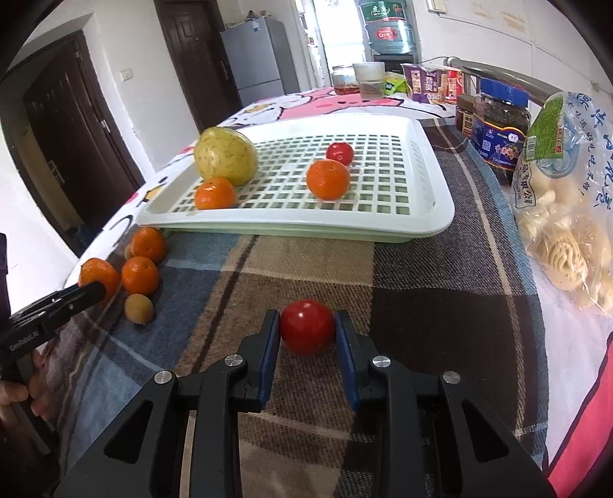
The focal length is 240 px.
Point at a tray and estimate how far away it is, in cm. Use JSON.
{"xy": [397, 197], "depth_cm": 18.9}
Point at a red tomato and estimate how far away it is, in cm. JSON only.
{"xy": [307, 324], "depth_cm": 10.9}
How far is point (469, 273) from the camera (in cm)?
13.7
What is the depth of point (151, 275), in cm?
17.6
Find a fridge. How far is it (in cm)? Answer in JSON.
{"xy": [273, 73], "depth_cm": 179.6}
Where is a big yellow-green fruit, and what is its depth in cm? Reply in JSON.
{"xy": [224, 153], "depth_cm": 20.9}
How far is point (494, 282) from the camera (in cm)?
12.7
